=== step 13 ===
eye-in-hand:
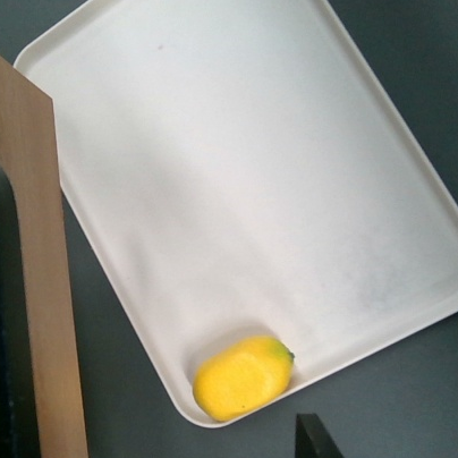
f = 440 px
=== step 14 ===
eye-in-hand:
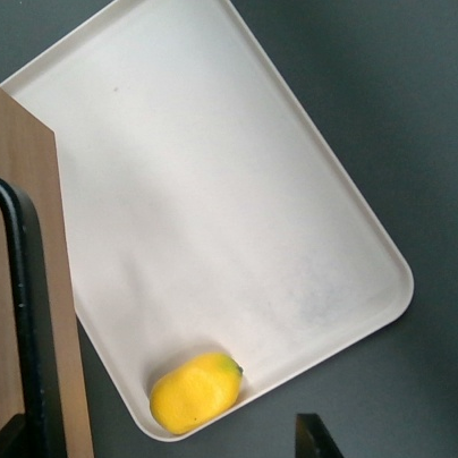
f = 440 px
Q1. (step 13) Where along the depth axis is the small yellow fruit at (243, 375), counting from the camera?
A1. Somewhere near 12.7 in.

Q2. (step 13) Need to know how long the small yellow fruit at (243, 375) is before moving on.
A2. It's 3.2 in long.

